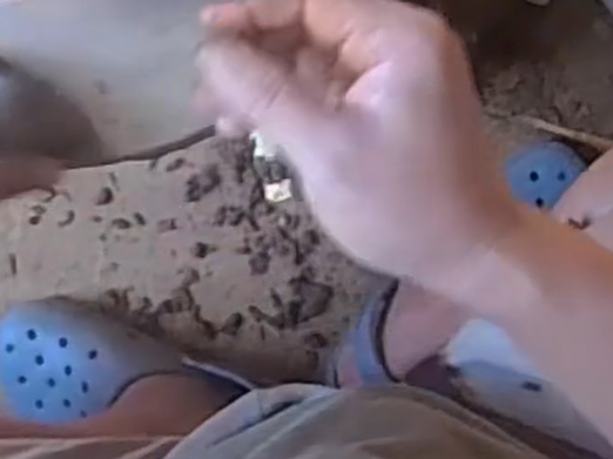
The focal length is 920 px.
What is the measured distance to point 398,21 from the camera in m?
0.320

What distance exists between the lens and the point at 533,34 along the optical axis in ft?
2.642

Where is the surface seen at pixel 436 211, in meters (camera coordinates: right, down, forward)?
(0.045, -0.007, 0.321)

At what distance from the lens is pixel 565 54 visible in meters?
0.798

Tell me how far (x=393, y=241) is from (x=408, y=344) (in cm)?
36.5

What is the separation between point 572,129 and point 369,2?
514 mm

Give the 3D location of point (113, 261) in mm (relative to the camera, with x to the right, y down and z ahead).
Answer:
(-171, 26, 832)

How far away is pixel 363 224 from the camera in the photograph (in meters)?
0.328

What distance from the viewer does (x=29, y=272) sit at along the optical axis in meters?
0.838

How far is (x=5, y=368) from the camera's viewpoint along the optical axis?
0.787 m

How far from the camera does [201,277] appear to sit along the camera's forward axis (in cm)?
82.8

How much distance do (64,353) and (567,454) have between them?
44.2 cm

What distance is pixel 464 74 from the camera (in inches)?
13.21

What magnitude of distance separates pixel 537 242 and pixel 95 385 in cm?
51.1

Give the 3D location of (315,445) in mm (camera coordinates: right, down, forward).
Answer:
(4, 90, 405)

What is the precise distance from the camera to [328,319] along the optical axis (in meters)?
0.819
